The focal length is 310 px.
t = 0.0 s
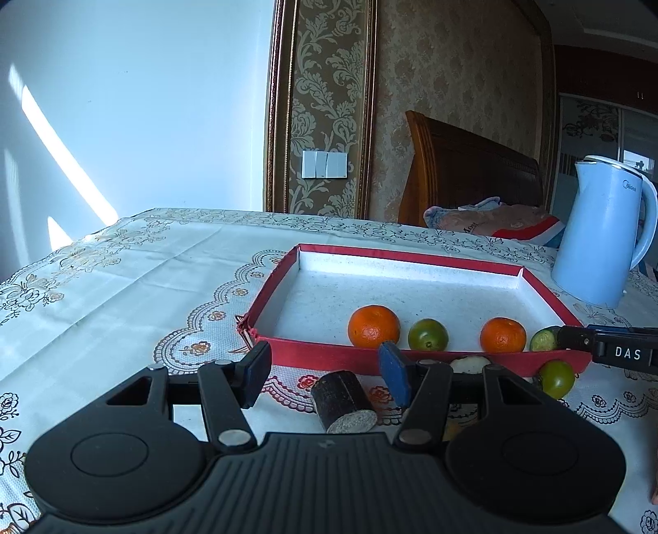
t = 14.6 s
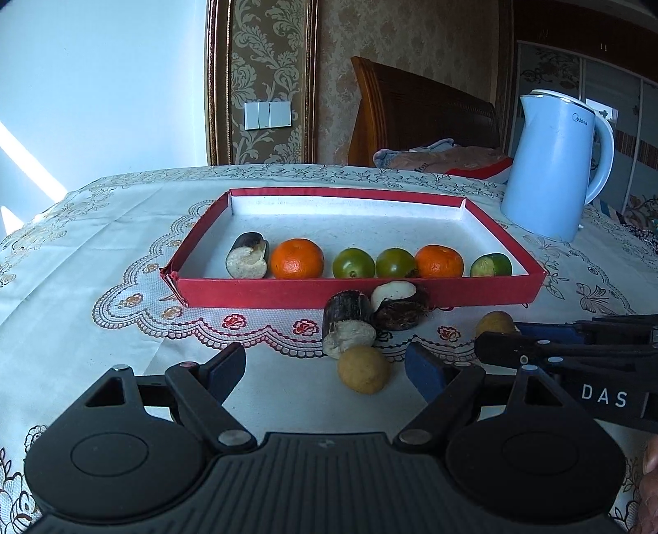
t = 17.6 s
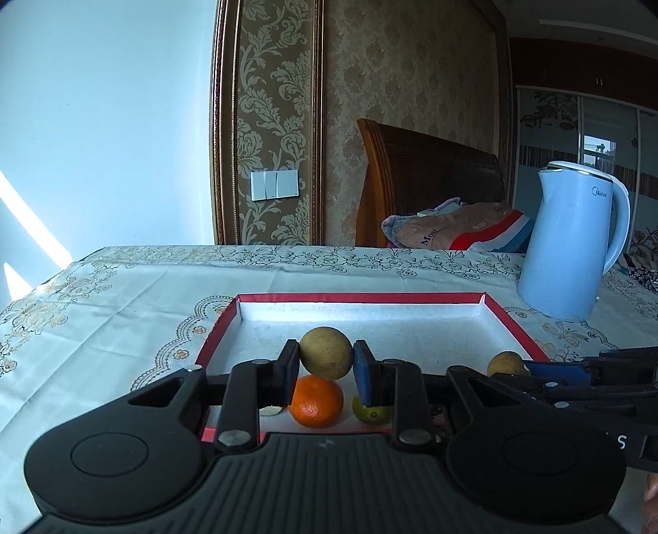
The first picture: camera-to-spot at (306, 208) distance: 101 centimetres
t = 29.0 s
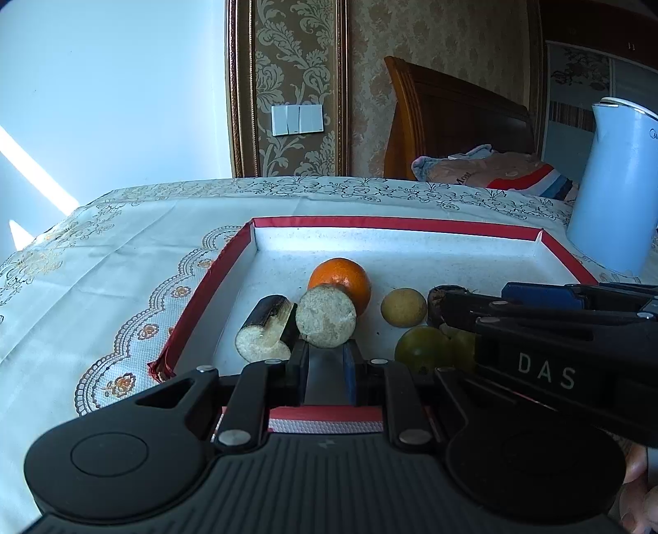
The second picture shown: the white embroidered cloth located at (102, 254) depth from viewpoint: 29 centimetres
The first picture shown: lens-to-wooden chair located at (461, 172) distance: 133 centimetres
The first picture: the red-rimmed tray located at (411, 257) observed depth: 38 centimetres
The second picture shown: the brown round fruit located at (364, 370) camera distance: 16 centimetres
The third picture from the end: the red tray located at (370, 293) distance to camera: 22 centimetres
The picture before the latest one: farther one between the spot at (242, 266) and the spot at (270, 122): the spot at (270, 122)
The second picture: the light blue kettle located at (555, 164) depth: 35 centimetres
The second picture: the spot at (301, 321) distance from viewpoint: 22 centimetres
